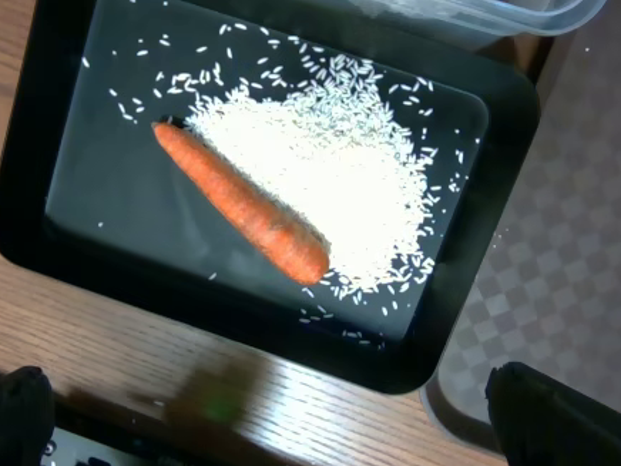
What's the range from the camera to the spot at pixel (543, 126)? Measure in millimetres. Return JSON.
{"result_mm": 278}
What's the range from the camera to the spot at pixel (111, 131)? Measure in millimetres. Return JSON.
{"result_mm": 279}
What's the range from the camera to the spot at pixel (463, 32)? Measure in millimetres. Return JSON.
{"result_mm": 237}
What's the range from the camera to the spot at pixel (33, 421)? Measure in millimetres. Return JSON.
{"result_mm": 87}
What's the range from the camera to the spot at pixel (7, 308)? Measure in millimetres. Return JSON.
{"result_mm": 300}
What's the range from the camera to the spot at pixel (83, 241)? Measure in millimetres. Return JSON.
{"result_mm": 291}
